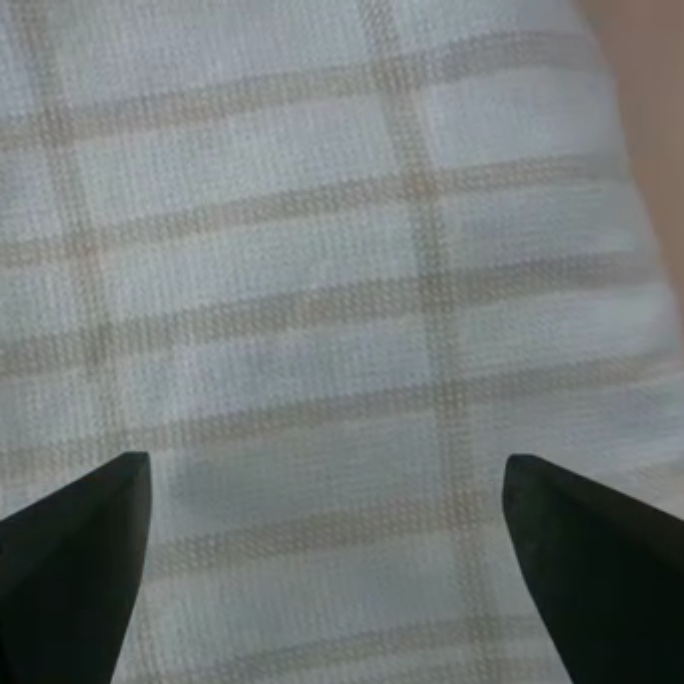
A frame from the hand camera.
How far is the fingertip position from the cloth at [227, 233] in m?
about 0.047 meters
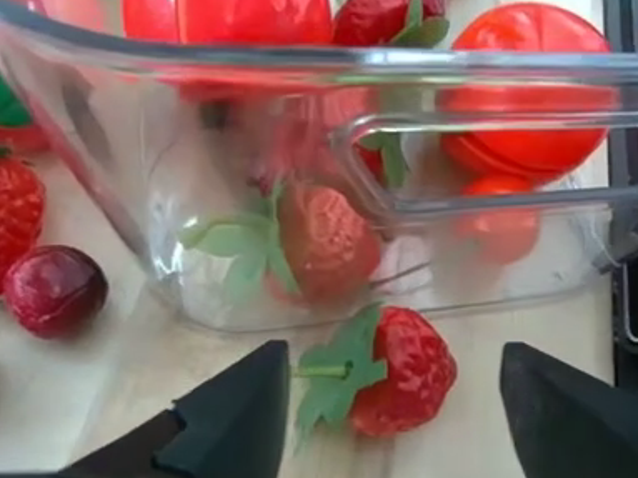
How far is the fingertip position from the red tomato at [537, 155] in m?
about 0.081 meters
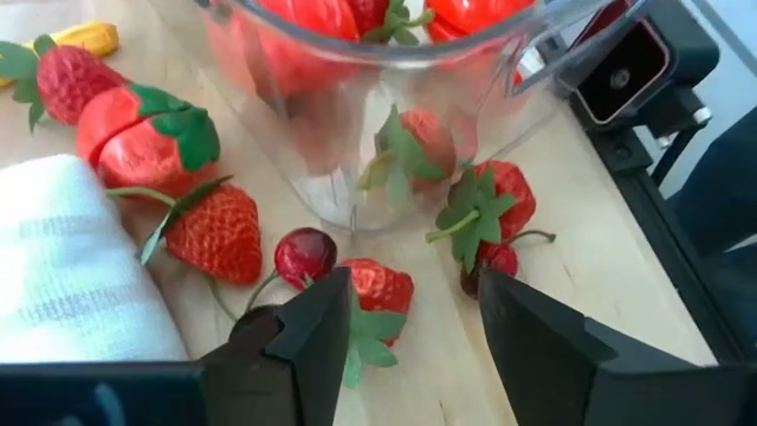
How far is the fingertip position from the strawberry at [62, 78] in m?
about 0.158 meters
